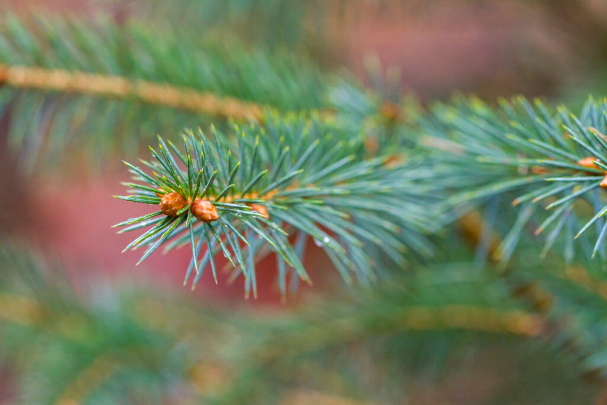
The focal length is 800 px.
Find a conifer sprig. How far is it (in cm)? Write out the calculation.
Position in the image: (277, 200)
Endpoints: (119, 197), (422, 209)
Size in pixels = √((422 - 119)² + (209 - 197)²) = 303 px
Actual size ≈ 8.5 cm
Depth = focal length · actual size / size in pixels = 800 · 8.5 / 303 = 22.4 cm
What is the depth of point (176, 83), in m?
0.293
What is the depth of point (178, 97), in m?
0.293
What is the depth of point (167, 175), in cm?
19.7
